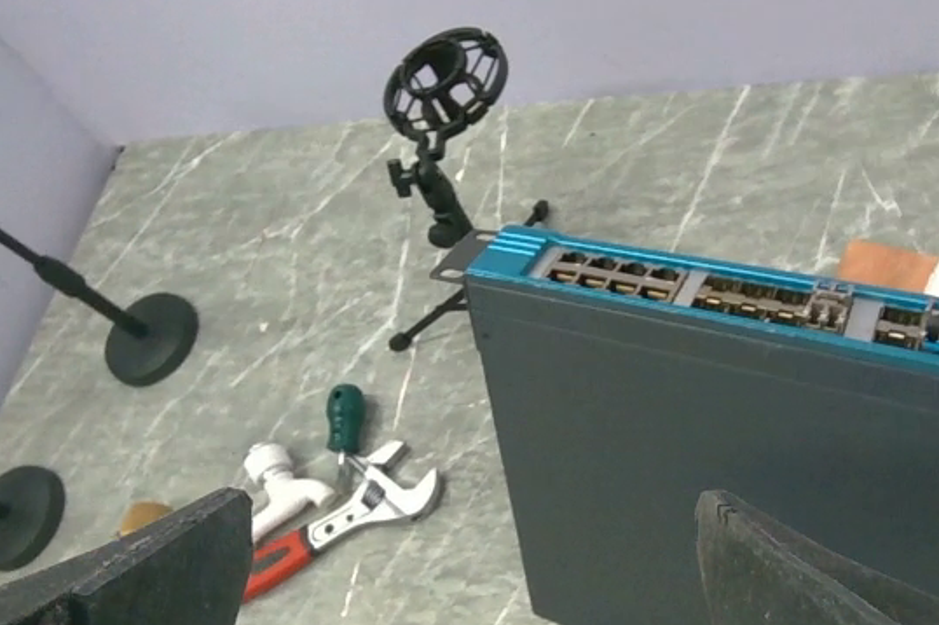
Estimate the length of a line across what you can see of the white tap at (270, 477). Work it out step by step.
Physical size ~ 7.2 cm
Endpoints: (252, 447), (293, 515)
Apparent size = sqrt((293 - 252)**2 + (515 - 447)**2) = 79 px
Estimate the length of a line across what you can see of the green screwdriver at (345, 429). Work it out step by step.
Physical size ~ 7.7 cm
Endpoints: (345, 384), (345, 472)
Apparent size = 472 - 384 = 88 px
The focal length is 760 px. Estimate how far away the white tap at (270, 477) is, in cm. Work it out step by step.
Distance = focal length * physical size / apparent size = 760 * 7.2 / 79 = 69.3 cm
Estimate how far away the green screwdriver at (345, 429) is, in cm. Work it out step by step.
Distance = focal length * physical size / apparent size = 760 * 7.7 / 88 = 66.5 cm
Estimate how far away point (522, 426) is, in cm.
39.3
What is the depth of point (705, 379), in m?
0.311
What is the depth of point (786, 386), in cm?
29.3
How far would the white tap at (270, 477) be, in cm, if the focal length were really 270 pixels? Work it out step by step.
Distance = focal length * physical size / apparent size = 270 * 7.2 / 79 = 24.6 cm
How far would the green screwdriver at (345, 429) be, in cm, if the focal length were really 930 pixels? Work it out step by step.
Distance = focal length * physical size / apparent size = 930 * 7.7 / 88 = 81.4 cm
